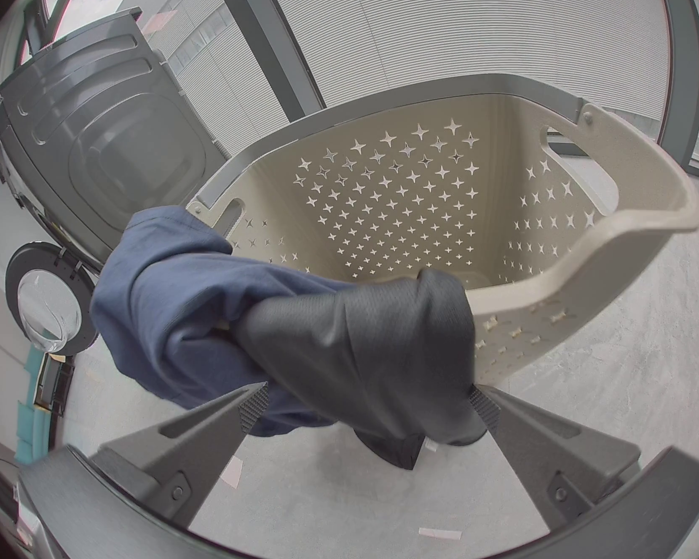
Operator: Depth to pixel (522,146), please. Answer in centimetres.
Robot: 17.2 cm.
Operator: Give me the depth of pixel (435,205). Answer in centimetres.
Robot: 30.6 cm.
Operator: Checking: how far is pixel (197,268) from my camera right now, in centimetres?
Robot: 11.2 cm.
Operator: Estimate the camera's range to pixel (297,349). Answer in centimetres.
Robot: 9.5 cm.
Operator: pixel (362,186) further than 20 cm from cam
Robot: Yes.
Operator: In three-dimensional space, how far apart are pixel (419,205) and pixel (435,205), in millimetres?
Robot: 25 mm.
